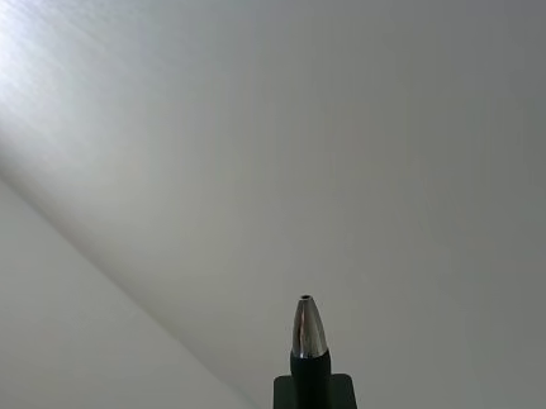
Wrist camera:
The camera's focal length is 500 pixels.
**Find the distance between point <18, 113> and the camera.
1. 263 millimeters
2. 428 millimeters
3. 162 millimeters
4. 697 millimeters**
4.

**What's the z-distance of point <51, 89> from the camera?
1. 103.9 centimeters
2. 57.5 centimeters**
2.

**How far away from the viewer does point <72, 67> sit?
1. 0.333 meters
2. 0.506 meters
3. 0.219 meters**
2.

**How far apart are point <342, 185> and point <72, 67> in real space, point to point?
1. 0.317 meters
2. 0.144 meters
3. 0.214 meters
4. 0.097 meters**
1.

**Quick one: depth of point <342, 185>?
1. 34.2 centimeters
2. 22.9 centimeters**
1.

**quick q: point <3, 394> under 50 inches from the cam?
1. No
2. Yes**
2.

